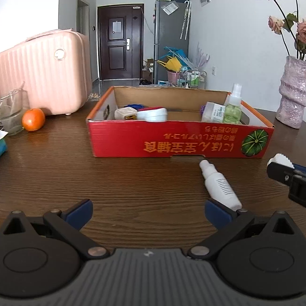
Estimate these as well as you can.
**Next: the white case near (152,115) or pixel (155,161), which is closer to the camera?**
white case near (152,115)

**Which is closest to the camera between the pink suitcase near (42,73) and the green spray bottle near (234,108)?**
green spray bottle

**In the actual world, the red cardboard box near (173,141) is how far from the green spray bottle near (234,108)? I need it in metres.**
0.125

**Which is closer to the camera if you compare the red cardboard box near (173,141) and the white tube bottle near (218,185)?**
white tube bottle

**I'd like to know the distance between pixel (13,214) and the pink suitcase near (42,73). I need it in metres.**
0.424

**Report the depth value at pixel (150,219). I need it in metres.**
0.195

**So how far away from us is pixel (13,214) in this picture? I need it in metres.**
0.070

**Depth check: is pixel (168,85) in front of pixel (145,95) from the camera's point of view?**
no

